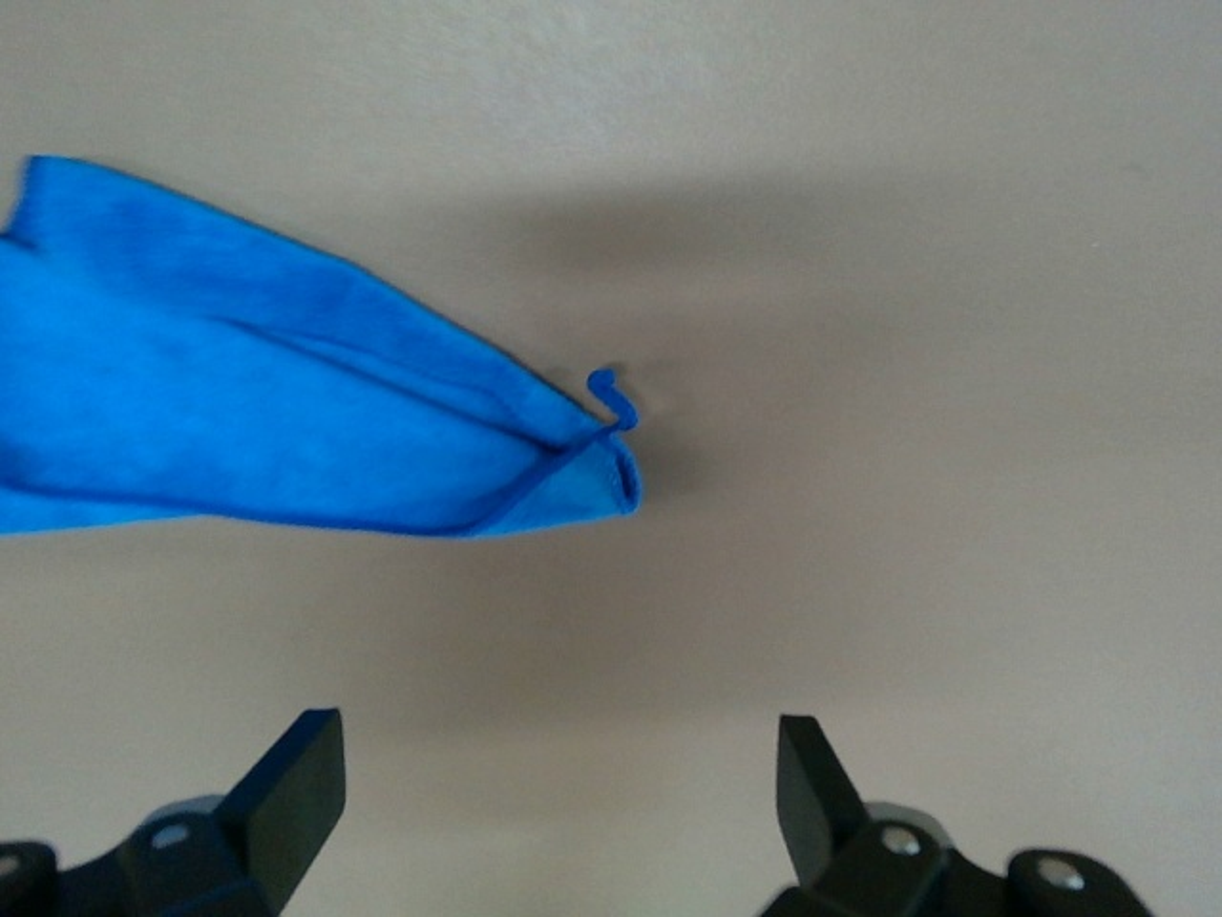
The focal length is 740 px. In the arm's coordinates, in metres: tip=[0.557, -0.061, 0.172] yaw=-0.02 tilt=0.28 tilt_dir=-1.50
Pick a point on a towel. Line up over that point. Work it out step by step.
Towel: at (205, 363)
Spot straight below the gripper: (575, 456)
Offset right in the image: about -0.152 m
Offset up in the image: about 0.040 m
Image right, in the arm's axes = (cos(yaw), sin(yaw)) = (cos(-0.02), sin(-0.02)) = (1.000, -0.020)
Image up, in the arm's axes = (-sin(yaw), cos(yaw)) = (0.020, 1.000)
Move = offset right * image right + offset up * image up = -0.152 * (1.000, -0.020) + 0.040 * (0.020, 1.000) = (-0.151, 0.043) m
Goal = tip + move = (0.557, -0.061) + (-0.151, 0.043) = (0.406, -0.018) m
Length of the move = sqrt((-0.151)^2 + 0.043^2) = 0.157 m
Already lined up (within 0.02 m)? 0.157 >= 0.02, so no
